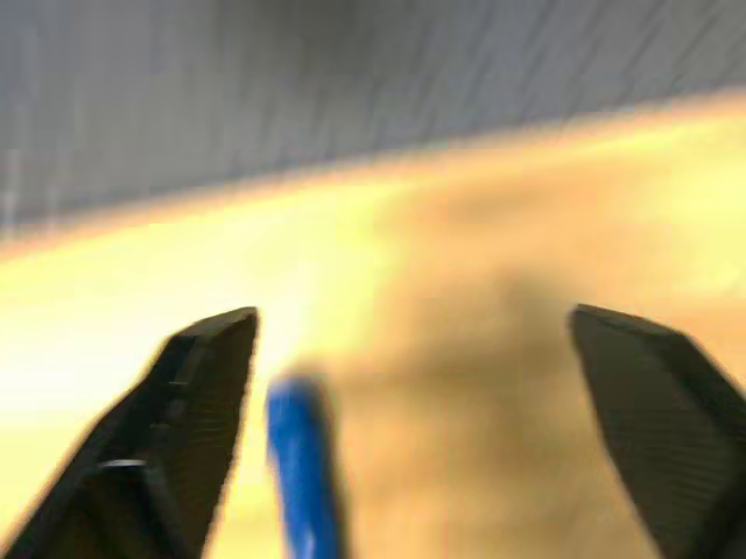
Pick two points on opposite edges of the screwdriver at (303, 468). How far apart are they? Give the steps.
True span ≈ 2.2 cm
Opposite edges: (275, 472), (334, 464)
Span in pixels = √((334 - 275)² + (472 - 464)²) = 60 px
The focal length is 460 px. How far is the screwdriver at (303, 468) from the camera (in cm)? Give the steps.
Depth = focal length × true span / span in pixels = 460 × 2.2 / 60 = 16.9 cm
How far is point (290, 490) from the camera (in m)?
0.158
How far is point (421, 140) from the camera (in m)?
0.247
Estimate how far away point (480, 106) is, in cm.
23.3
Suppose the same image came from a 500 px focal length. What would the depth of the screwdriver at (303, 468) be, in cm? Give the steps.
Depth = focal length × true span / span in pixels = 500 × 2.2 / 60 = 18.3 cm
